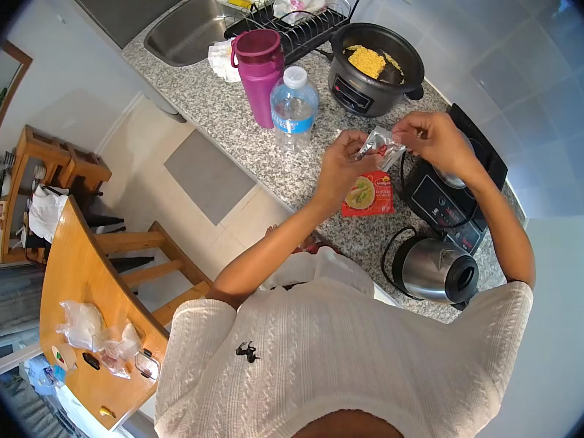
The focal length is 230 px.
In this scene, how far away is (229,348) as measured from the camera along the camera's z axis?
0.210 m

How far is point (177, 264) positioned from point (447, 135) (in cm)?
139.1

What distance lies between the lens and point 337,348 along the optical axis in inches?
8.12

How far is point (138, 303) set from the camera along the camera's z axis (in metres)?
0.536

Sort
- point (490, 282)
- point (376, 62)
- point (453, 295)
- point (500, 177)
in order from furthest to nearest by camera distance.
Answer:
point (490, 282), point (500, 177), point (376, 62), point (453, 295)

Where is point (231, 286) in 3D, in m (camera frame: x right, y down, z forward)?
(-0.091, 0.101, 0.318)

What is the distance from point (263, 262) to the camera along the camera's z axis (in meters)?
0.319

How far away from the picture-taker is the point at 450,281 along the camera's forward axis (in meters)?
0.321

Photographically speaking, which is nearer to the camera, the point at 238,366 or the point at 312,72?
the point at 238,366

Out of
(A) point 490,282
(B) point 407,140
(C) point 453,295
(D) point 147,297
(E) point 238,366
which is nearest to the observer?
(E) point 238,366

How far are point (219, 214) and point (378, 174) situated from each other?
3.423 ft

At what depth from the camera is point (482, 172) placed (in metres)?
0.193

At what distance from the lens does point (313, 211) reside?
30.5 cm

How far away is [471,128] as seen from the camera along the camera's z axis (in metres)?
0.450

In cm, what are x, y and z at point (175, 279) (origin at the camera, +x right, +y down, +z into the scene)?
(-70.5, 36.8, 118.8)

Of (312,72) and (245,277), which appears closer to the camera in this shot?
(245,277)

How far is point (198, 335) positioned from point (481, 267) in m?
0.754

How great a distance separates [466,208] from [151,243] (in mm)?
1412

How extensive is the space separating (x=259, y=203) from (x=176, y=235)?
586 millimetres

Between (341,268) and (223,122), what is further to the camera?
(223,122)

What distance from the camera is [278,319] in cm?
23.0

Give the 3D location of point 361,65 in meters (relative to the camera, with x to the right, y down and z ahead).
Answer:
(0.150, -0.340, 0.395)

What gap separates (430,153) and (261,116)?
1.211 ft
